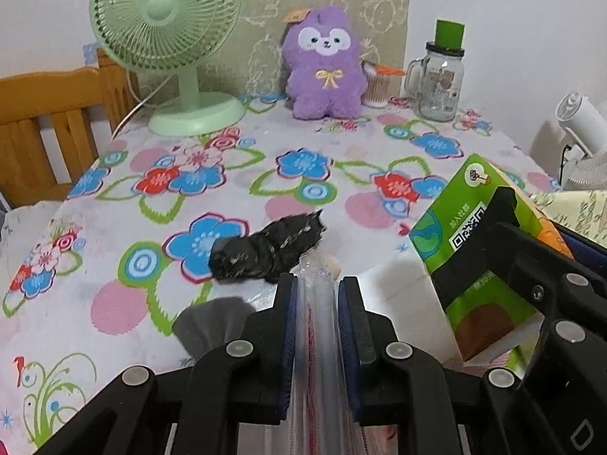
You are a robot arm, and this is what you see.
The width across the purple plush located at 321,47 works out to 13 cm.
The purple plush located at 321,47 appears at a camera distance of 53 cm.
